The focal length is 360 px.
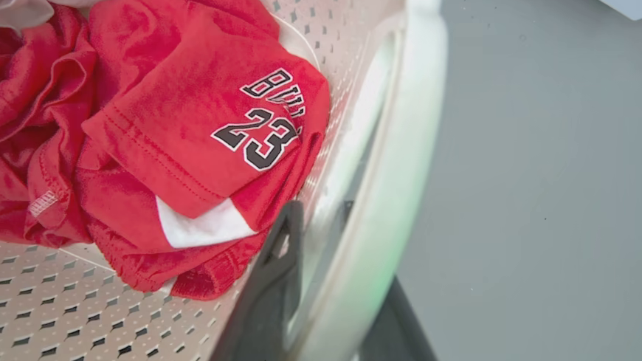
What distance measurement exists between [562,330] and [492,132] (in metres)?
0.24

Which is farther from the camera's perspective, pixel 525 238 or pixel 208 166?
pixel 525 238

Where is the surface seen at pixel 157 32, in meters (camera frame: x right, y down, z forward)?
(-0.093, -0.084, 0.206)

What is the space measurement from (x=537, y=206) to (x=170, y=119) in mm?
409

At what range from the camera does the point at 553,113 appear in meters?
0.43

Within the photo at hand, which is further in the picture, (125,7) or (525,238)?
(525,238)

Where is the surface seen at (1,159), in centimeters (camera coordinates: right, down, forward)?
(-17.0, -1.1, 18.6)

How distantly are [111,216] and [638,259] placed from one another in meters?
0.54

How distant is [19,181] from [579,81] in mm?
539

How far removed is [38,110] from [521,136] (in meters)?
0.46

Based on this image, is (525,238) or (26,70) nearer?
(26,70)

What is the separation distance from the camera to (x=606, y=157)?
0.43 meters

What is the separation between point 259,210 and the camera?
19.2 centimetres

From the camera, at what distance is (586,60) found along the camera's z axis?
431 mm

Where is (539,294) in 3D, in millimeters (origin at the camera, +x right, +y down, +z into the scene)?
(250, 131, 413)

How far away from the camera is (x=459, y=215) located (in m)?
0.42

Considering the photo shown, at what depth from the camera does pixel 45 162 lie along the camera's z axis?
0.18m

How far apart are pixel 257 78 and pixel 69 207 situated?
0.12 metres

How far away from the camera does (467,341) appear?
408 mm

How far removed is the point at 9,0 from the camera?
0.627 ft

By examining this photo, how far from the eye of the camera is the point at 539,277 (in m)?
0.41
